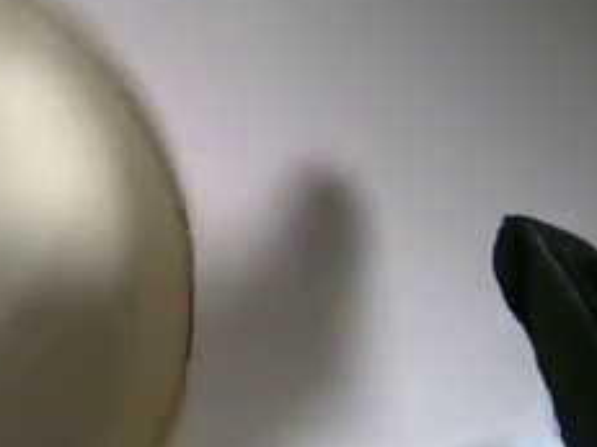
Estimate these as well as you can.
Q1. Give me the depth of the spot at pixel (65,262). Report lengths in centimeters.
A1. around 19.6 centimeters

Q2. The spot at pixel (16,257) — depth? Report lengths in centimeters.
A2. around 19.5 centimeters

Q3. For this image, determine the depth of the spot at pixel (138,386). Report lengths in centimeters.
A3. around 19.6 centimeters

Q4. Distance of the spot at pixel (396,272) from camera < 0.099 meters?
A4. no

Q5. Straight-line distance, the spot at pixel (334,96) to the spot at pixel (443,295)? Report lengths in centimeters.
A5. around 5.1 centimeters

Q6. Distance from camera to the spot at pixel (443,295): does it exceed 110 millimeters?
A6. yes

